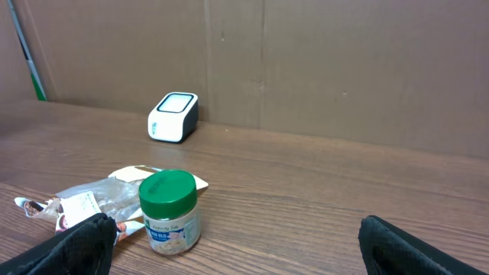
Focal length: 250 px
How much distance separates the camera from the green-lidded jar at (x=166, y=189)?

around 28.4 cm

Find the left/right offset of the green-lidded jar relative to the tips of the gripper.

8.8 cm left

